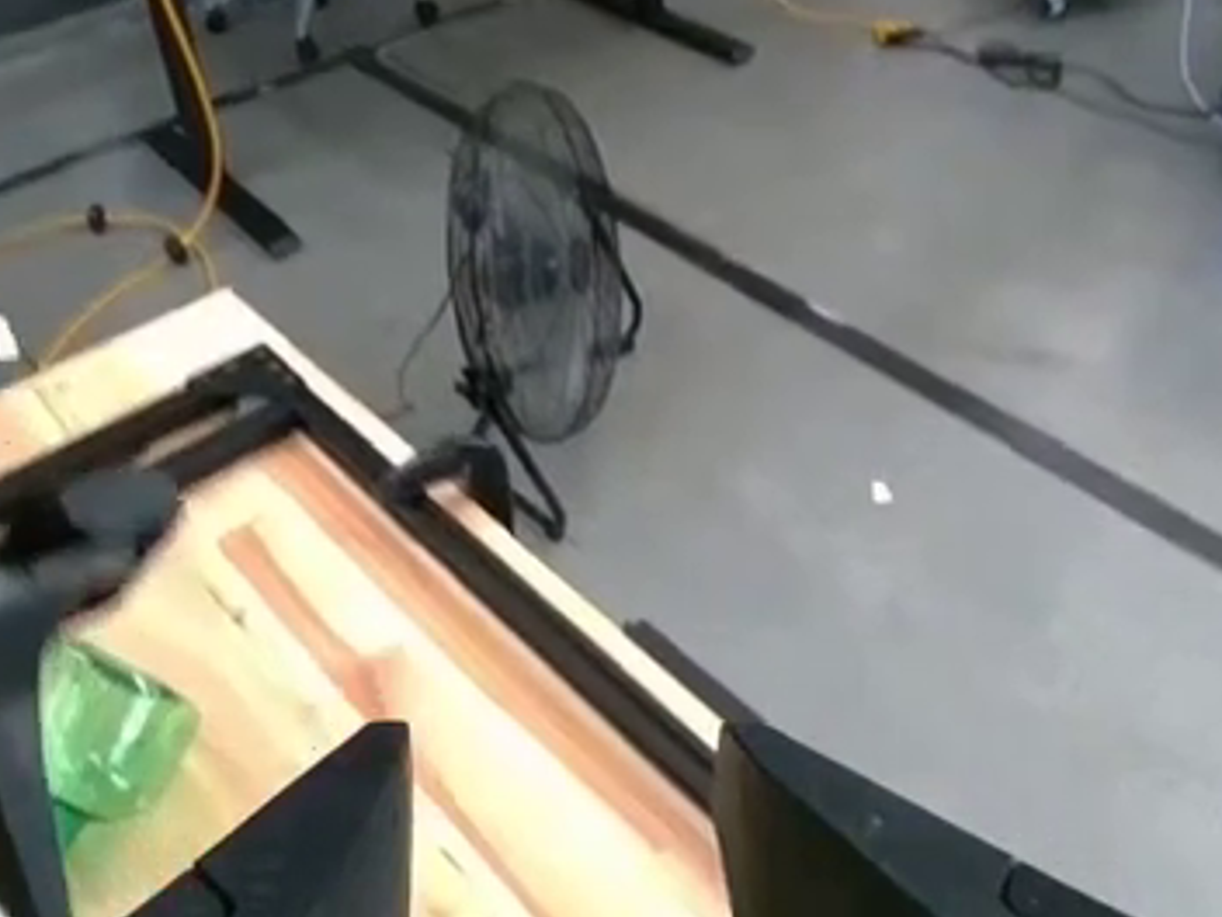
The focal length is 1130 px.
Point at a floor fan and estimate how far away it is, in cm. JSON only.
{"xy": [543, 237], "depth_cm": 180.2}
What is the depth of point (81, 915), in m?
0.528
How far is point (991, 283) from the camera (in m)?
2.276
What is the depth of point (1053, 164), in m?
2.566
